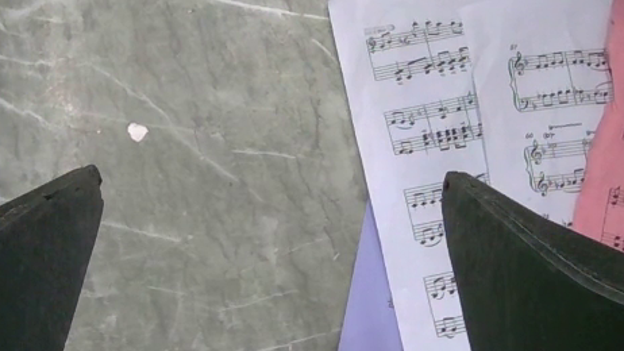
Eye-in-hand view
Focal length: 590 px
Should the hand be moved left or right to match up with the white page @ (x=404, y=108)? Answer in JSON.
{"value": "right"}

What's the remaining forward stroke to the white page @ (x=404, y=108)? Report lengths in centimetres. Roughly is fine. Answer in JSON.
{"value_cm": 11}

